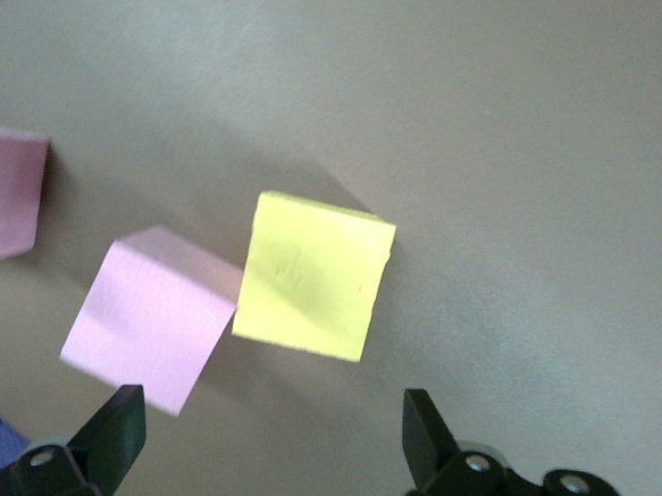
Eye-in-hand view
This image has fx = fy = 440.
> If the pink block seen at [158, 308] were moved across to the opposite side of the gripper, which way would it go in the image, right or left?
Right.
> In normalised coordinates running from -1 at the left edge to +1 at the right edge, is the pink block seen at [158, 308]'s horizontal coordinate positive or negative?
Negative.
